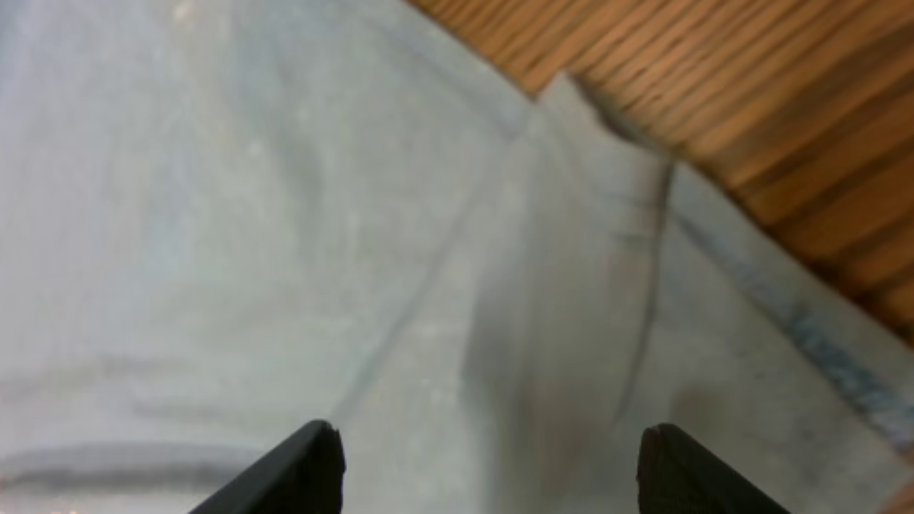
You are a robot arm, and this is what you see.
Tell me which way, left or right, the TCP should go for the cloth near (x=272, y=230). Left
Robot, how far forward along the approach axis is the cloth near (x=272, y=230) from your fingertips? About 8.7 cm
